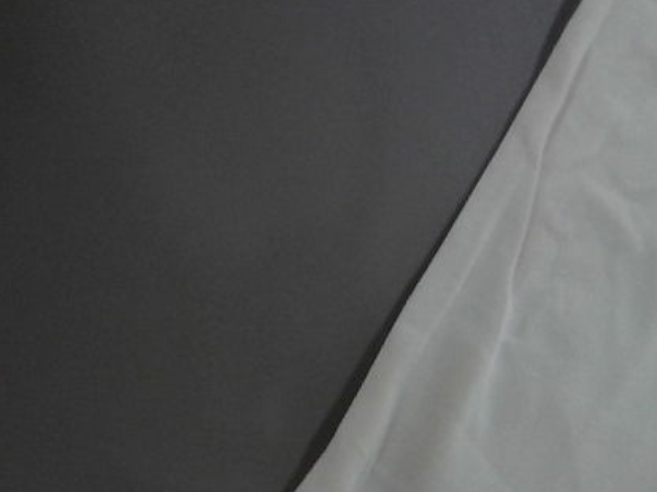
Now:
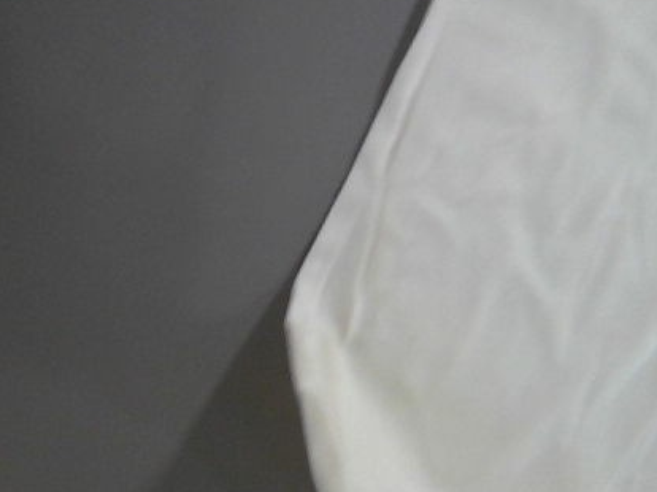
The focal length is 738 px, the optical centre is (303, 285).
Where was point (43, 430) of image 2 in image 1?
[113, 438]
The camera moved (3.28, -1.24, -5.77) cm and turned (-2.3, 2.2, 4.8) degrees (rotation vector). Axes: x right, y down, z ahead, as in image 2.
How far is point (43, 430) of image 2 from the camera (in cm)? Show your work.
Match in image 1: (113, 438)
Lens distortion: small
With the camera's turn undone = (113, 438) rotated by (2.3, -2.2, -4.8) degrees = (96, 425)
Disparity in x = 96 - 43 = 53 px
Pixels from centre = 96 - 303 = -207 px
Depth = (focal length × move right - pixels from centre × move ahead) / disparity = (738 × 3.28 - (-207) × (-5.77)) / 53 = (2420.64 - 1194.39) / 53 = 1226.25 / 53 = 23.1 cm
